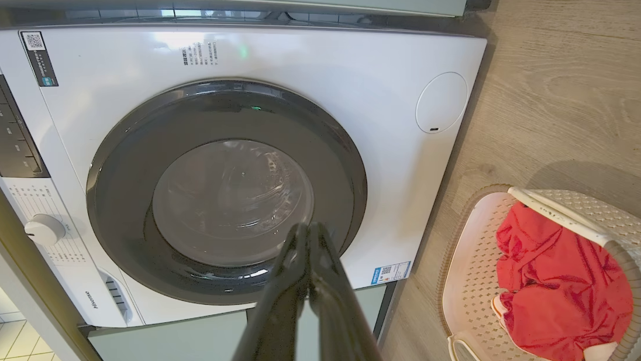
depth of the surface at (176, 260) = 21.9 inches
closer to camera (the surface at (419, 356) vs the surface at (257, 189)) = the surface at (257, 189)
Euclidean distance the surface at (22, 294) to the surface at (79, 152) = 12.3 inches
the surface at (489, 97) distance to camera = 22.1 inches
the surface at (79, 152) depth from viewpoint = 16.6 inches
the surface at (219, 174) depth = 20.3 inches
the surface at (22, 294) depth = 18.7 inches
